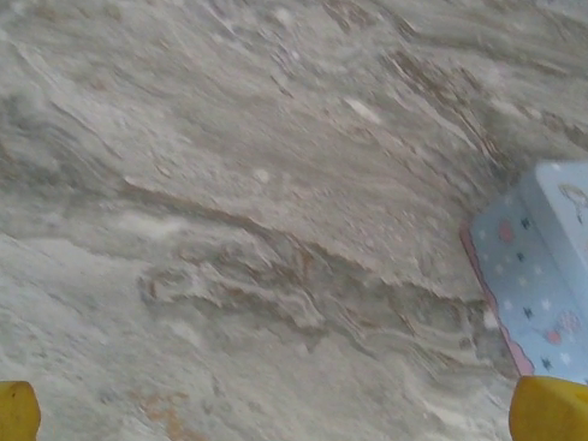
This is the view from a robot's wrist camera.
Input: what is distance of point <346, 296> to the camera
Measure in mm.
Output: 283 millimetres
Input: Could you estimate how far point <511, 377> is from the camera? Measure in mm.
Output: 294 millimetres
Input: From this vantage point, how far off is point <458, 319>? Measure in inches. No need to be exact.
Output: 12 inches
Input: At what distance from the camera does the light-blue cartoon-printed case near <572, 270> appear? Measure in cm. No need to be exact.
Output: 26 centimetres
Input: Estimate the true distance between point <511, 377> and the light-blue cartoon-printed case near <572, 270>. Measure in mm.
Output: 79 millimetres
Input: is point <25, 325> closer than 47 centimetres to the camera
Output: yes
